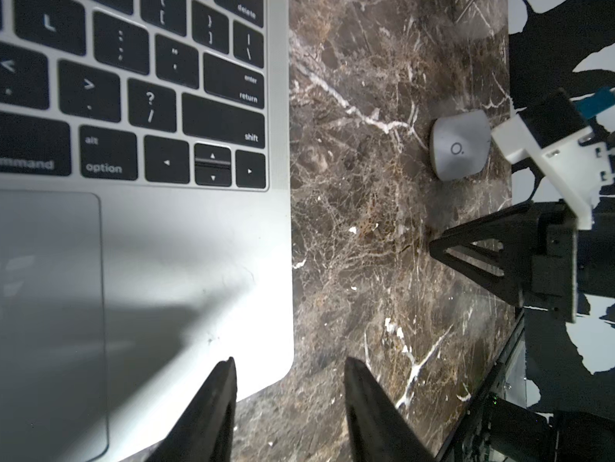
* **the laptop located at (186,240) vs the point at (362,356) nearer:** laptop located at (186,240)
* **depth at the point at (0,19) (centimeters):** 6.6
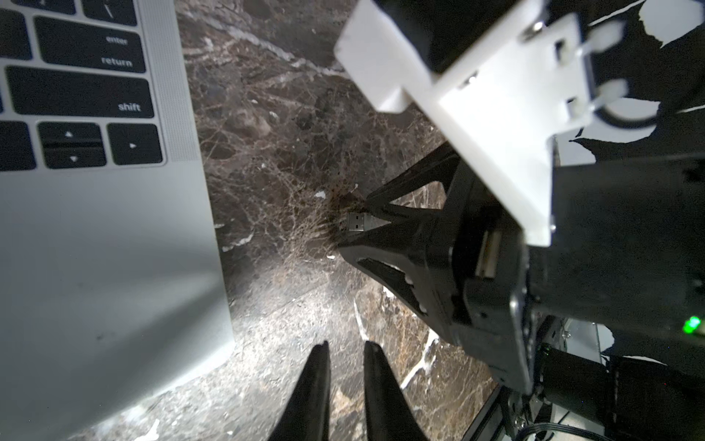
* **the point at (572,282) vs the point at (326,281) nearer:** point at (572,282)
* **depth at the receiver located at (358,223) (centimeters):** 18.6
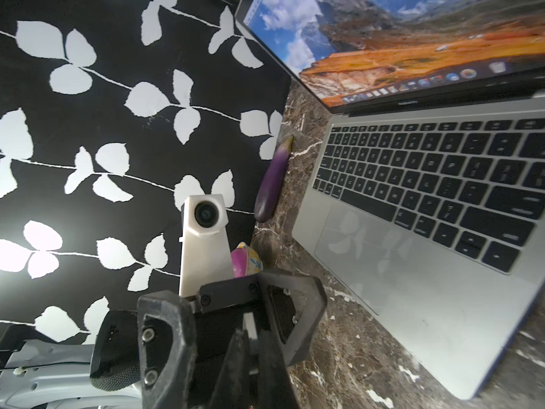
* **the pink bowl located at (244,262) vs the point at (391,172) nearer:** point at (391,172)
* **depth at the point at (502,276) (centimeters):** 17.6
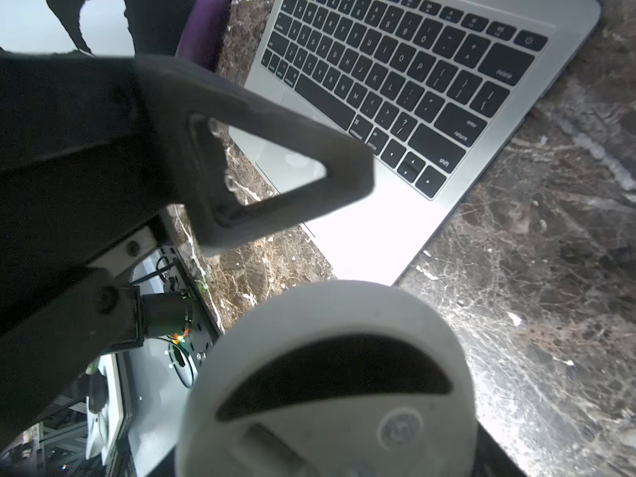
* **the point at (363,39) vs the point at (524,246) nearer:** point at (524,246)
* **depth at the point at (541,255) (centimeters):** 14.7
